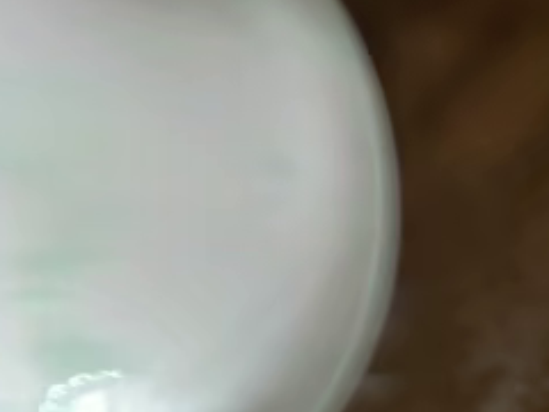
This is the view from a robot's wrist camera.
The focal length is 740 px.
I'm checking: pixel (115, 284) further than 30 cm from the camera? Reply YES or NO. NO
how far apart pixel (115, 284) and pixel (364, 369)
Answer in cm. Approximately 6.5 cm
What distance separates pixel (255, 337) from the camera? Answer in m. Approximately 0.181 m
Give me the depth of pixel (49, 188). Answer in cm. Approximately 17.4 cm
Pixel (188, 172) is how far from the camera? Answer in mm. Approximately 172 mm
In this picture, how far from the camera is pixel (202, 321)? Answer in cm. Approximately 18.1 cm
